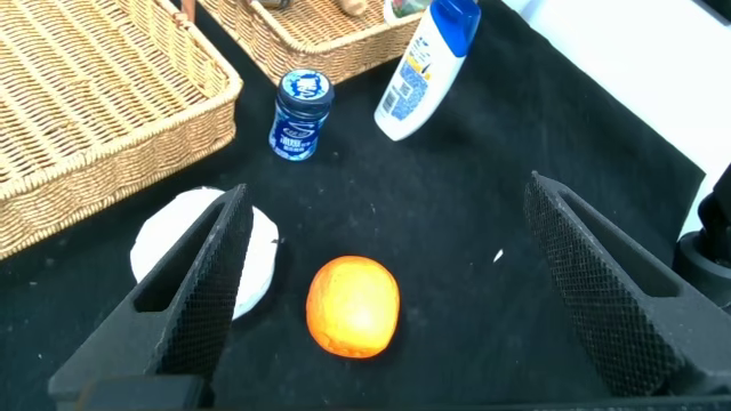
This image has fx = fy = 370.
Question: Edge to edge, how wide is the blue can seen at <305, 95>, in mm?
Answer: Roughly 45 millimetres

